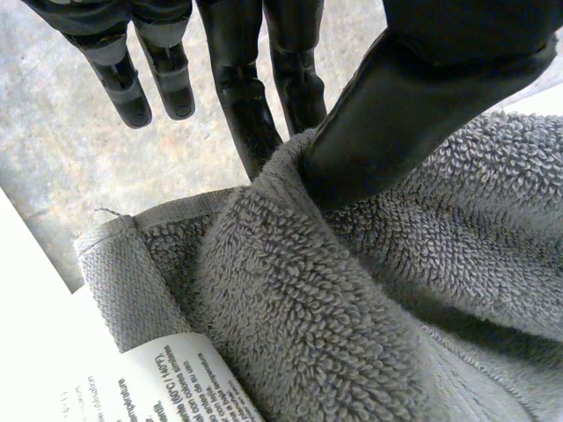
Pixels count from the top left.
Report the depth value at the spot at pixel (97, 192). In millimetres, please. 562 millimetres
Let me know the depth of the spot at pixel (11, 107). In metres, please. 0.503 metres
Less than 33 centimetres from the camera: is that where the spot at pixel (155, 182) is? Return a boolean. false
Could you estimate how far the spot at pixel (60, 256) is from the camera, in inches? 22.6 inches
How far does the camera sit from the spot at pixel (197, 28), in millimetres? 526 millimetres
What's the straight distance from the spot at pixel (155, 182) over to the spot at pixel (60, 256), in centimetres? 20.2 centimetres
